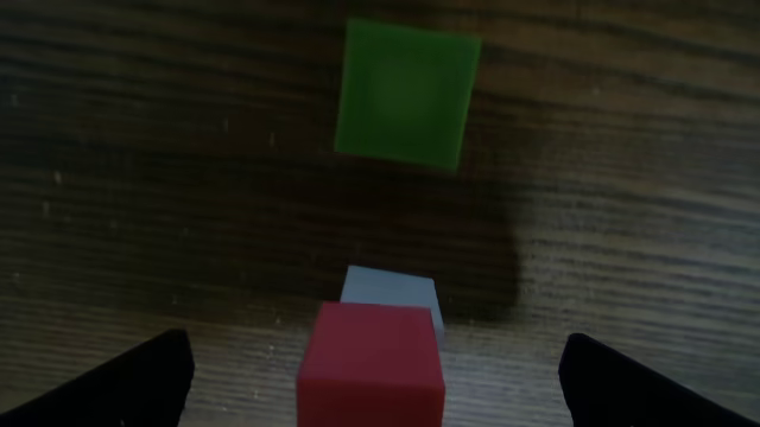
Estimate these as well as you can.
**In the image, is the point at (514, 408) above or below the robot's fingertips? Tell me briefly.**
The point at (514, 408) appears below the robot's fingertips in the image.

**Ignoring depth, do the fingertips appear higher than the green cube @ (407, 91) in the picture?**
No.

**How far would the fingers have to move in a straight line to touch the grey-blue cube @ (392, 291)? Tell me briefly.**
Distance from the fingertips to the grey-blue cube @ (392, 291): 0.8 inches.

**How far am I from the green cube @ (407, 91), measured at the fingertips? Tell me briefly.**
The green cube @ (407, 91) lies roughly 2.5 inches from the fingertips.

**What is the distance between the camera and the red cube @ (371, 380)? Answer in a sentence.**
Along the camera's viewing axis, the red cube @ (371, 380) is 2.6 inches out.

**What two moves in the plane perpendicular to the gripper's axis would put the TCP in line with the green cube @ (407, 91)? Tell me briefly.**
The gripper should go 0.2 inches right and 2.5 inches up.

